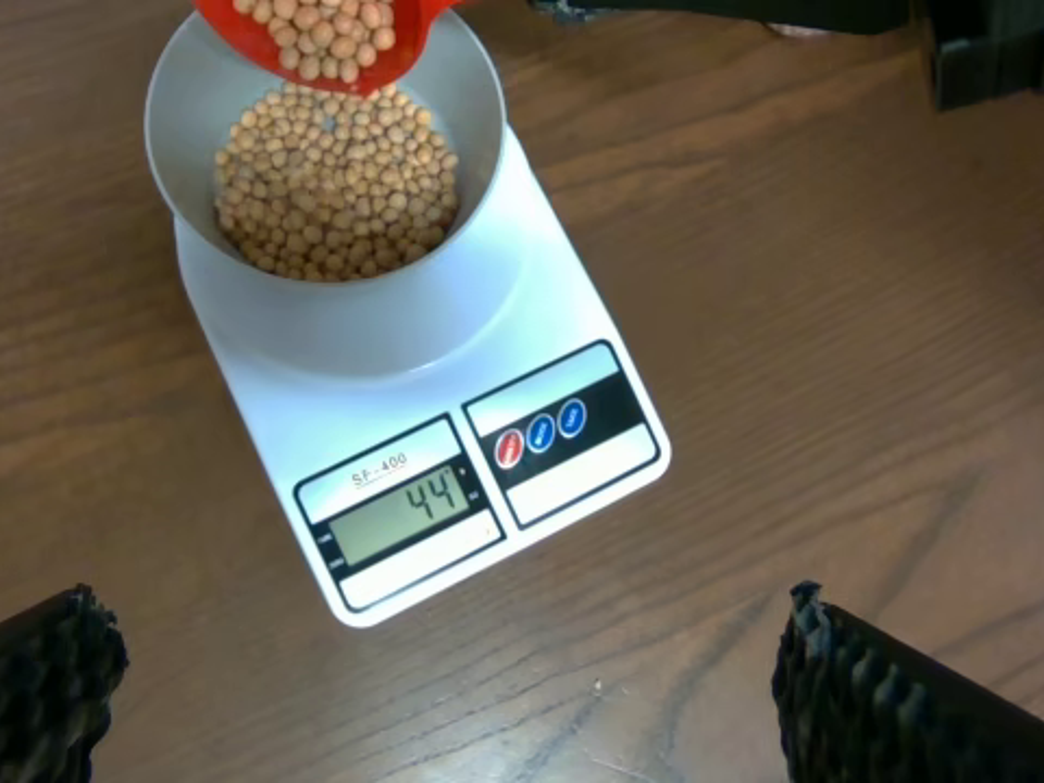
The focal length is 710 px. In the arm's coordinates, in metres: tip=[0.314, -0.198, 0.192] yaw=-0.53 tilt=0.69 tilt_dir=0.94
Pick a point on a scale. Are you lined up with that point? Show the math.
Scale: at (403, 403)
Going straight down, the gripper lands at: (408, 587)
Gap right in the image: about -0.004 m
Gap up in the image: about 0.071 m
Image right, in the arm's axes = (cos(yaw), sin(yaw)) = (cos(-0.53), sin(-0.53)) = (0.863, -0.506)
Image up, in the arm's axes = (-sin(yaw), cos(yaw)) = (0.506, 0.863)
Move = gap right * image right + gap up * image up = -0.004 * (0.863, -0.506) + 0.071 * (0.506, 0.863) = (0.032, 0.063) m
New position = tip + move = (0.314, -0.198) + (0.032, 0.063) = (0.346, -0.135) m
Length of the move = sqrt(0.032^2 + 0.063^2) = 0.071 m
Lined up (within 0.02 m)? 0.071 >= 0.02, so no
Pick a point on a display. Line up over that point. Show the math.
Display: at (414, 499)
Going straight down, the gripper lands at: (408, 587)
Gap right in the image: about 0.001 m
Gap up in the image: about 0.033 m
Image right, in the arm's axes = (cos(yaw), sin(yaw)) = (cos(-0.53), sin(-0.53)) = (0.863, -0.506)
Image up, in the arm's axes = (-sin(yaw), cos(yaw)) = (0.506, 0.863)
Move = gap right * image right + gap up * image up = 0.001 * (0.863, -0.506) + 0.033 * (0.506, 0.863) = (0.018, 0.028) m
New position = tip + move = (0.314, -0.198) + (0.018, 0.028) = (0.332, -0.170) m
Length of the move = sqrt(0.018^2 + 0.028^2) = 0.033 m
Lined up to begin with (within 0.02 m)? 0.033 >= 0.02, so no
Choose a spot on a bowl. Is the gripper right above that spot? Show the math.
Bowl: at (473, 203)
Going straight down, the gripper lands at: (408, 587)
Gap right in the image: about 0.019 m
Gap up in the image: about 0.136 m
Image right, in the arm's axes = (cos(yaw), sin(yaw)) = (cos(-0.53), sin(-0.53)) = (0.863, -0.506)
Image up, in the arm's axes = (-sin(yaw), cos(yaw)) = (0.506, 0.863)
Move = gap right * image right + gap up * image up = 0.019 * (0.863, -0.506) + 0.136 * (0.506, 0.863) = (0.085, 0.108) m
New position = tip + move = (0.314, -0.198) + (0.085, 0.108) = (0.399, -0.090) m
Length of the move = sqrt(0.085^2 + 0.108^2) = 0.137 m
Lined up (within 0.02 m)? 0.137 >= 0.02, so no
